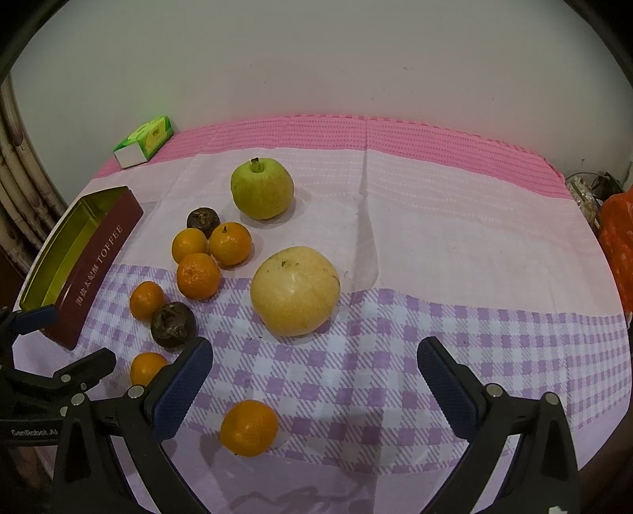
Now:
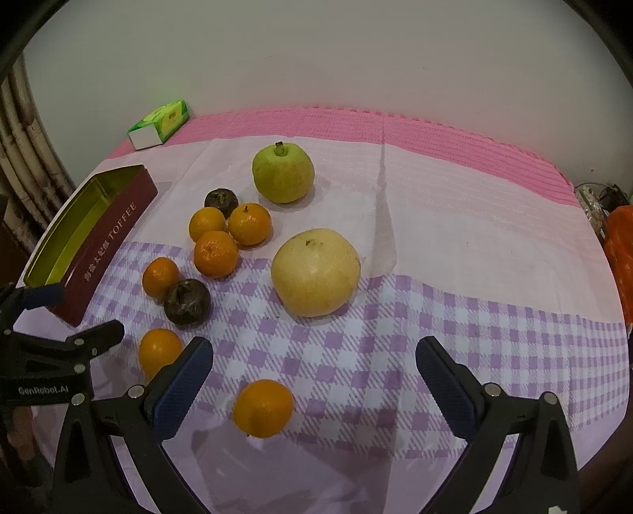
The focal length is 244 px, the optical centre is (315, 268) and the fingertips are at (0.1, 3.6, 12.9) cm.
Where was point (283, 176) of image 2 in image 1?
[260, 194]
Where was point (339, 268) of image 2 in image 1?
[315, 288]
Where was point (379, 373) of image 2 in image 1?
[363, 390]
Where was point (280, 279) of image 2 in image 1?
[258, 303]
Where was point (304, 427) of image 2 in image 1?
[290, 444]
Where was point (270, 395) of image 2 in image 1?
[254, 417]
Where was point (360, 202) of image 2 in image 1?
[342, 212]
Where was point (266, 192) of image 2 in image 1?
[245, 209]
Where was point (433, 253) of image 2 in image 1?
[418, 261]
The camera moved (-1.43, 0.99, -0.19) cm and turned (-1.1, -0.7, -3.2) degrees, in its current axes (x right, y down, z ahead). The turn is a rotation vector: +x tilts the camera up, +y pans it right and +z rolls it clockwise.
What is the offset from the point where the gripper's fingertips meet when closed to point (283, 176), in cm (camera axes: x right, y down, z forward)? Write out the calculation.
In image 1: (260, 194)
Lens distortion: too large to triangulate
Depth ≈ 22.0 cm
Right of the camera ≈ -3.0 cm
Down from the camera ≈ -8.7 cm
Offset = (right, down, depth) − fingertips = (-3.0, -8.7, 22.0) − (0.1, 3.6, 12.9) = (-3.1, -12.3, 9.1) cm
Between the fingers? no
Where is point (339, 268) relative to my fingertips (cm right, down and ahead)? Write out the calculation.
In image 1: (315, 288)
Lens distortion: small
With the camera's turn undone = (315, 288) rotated by (1.1, 0.7, 3.2) degrees = (317, 283)
Disparity in x = 317 − 339 = -22 px
Pixels from centre = 317 − 315 = 2 px
Depth = (focal length × move right − pixels from centre × move ahead) / disparity = (244 × (-1.43) − 2 × (-0.19)) / (-22) = (-348.92 − (-0.38)) / (-22) = -348.54 / (-22) = 15.8 cm
Right of the camera = (x − centre x) × depth / focal length = (339 − 315) × 15.8 / 244 = 1.6 cm
Down from the camera = (y − centre y) × depth / focal length = (268 − 268) × 15.8 / 244 = 0.0 cm
Offset = (right, down, depth) − fingertips = (1.6, 0.0, 15.8) − (0.1, 3.6, 12.9) = (1.5, -3.6, 2.9) cm
Between the fingers? no
